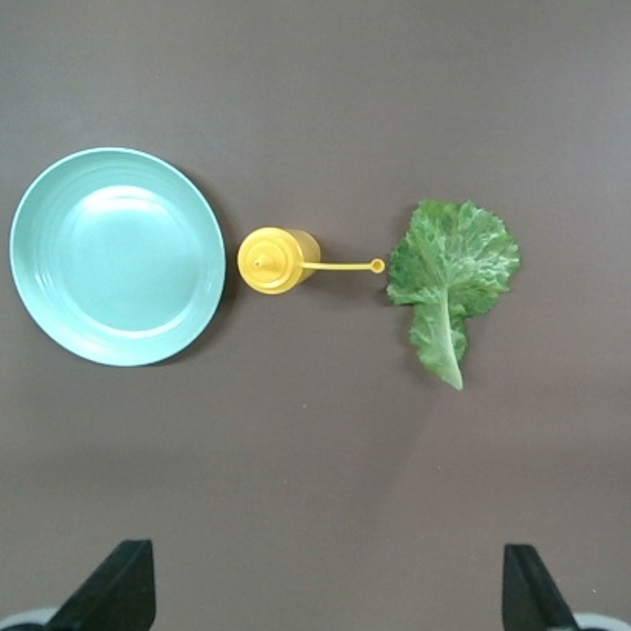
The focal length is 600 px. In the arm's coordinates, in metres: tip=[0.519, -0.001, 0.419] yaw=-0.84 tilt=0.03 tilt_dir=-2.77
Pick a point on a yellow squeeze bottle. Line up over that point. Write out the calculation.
Yellow squeeze bottle: at (277, 260)
Spot straight below the gripper: (363, 338)
Error right in the picture ≈ -0.055 m
Error up in the picture ≈ 0.078 m
Picture right, in the arm's axes = (cos(yaw), sin(yaw)) = (cos(-0.84), sin(-0.84)) = (0.667, -0.745)
Picture up, in the arm's axes = (-sin(yaw), cos(yaw)) = (0.745, 0.667)
Move = error right · picture right + error up · picture up = -0.055 · (0.667, -0.745) + 0.078 · (0.745, 0.667) = (0.021, 0.093) m
Target = tip + move = (0.519, -0.001) + (0.021, 0.093) = (0.540, 0.092) m
Distance to move = √(0.021² + 0.093²) = 0.095 m
Lined up already (within 0.02 m)? 0.095 ≥ 0.02, so no
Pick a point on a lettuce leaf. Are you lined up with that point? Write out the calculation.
Lettuce leaf: at (453, 270)
Spot straight below the gripper: (363, 338)
Error right in the picture ≈ 0.084 m
Error up in the picture ≈ 0.067 m
Picture right, in the arm's axes = (cos(yaw), sin(yaw)) = (cos(-0.84), sin(-0.84)) = (0.667, -0.745)
Picture up, in the arm's axes = (-sin(yaw), cos(yaw)) = (0.745, 0.667)
Move = error right · picture right + error up · picture up = 0.084 · (0.667, -0.745) + 0.067 · (0.745, 0.667) = (0.106, -0.018) m
Target = tip + move = (0.519, -0.001) + (0.106, -0.018) = (0.625, -0.019) m
Distance to move = √(0.106² + (-0.018)²) = 0.108 m
Lined up (within 0.02 m)? 0.108 ≥ 0.02, so no
